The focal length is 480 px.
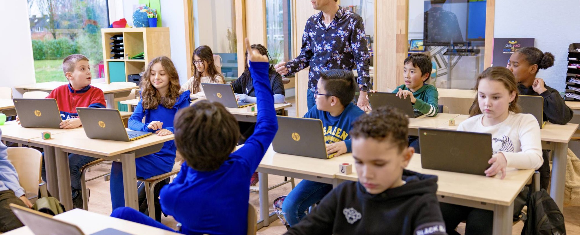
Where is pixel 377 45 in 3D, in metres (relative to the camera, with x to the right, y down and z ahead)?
(0.89, -0.73, 4.91)

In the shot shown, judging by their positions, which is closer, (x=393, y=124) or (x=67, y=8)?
(x=393, y=124)

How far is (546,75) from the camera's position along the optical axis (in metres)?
4.17

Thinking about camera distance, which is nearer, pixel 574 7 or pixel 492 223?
pixel 492 223

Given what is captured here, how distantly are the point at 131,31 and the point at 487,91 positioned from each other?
516 centimetres

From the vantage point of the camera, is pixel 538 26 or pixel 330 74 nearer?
pixel 330 74

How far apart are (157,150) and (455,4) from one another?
122 inches

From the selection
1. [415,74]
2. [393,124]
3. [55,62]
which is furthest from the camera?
[55,62]

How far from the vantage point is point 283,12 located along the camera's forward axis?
550 cm

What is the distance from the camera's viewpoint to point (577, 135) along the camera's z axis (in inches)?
132

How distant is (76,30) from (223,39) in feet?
6.94

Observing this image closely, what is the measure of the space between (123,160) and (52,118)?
859 mm

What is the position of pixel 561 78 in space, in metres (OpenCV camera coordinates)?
(2.31, -0.33, 4.11)

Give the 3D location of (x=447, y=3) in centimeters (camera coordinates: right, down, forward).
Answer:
(145, -105, 447)

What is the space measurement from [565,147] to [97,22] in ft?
20.1

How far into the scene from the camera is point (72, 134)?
114 inches

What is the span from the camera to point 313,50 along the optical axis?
3629 mm

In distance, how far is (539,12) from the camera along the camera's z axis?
13.5 ft

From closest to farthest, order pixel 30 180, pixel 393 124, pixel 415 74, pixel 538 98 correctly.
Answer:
1. pixel 393 124
2. pixel 30 180
3. pixel 538 98
4. pixel 415 74

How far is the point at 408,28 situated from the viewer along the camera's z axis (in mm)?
4734

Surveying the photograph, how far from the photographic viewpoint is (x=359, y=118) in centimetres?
134

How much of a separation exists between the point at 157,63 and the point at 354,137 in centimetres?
200

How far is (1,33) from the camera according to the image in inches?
217
